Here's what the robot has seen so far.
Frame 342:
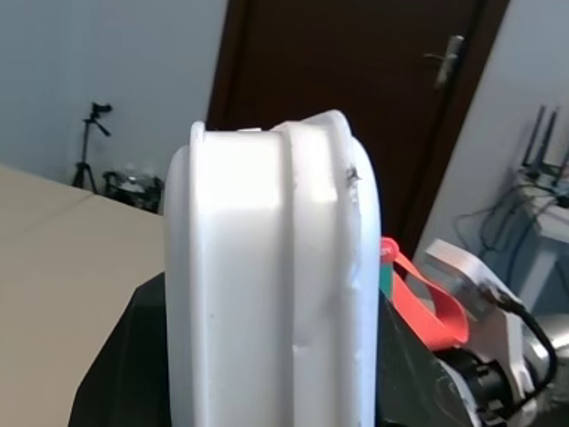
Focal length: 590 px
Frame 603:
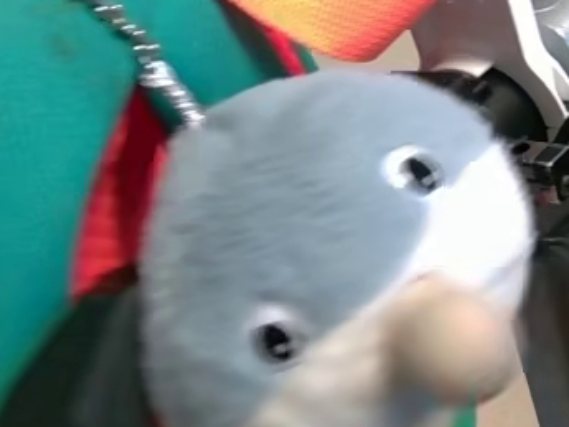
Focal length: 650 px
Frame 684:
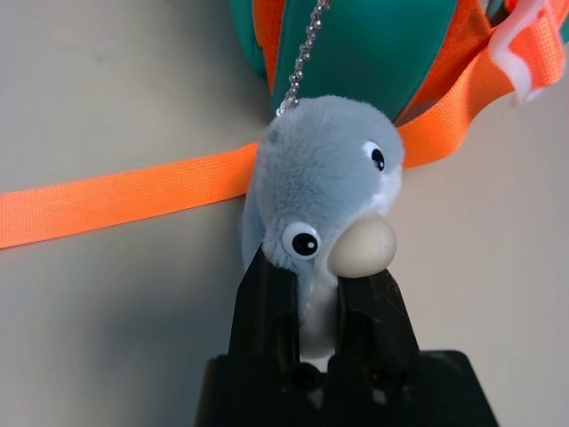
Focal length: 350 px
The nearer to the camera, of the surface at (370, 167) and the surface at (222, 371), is the surface at (222, 371).
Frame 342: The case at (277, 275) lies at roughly seventy-five millimetres from the camera.
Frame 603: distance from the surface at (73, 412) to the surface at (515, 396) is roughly two hundred eighty-six millimetres
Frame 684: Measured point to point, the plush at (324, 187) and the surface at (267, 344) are thirty-nine millimetres apart.
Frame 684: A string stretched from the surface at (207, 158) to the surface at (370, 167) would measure ninety-two millimetres.
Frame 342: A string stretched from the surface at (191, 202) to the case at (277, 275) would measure fourteen millimetres.
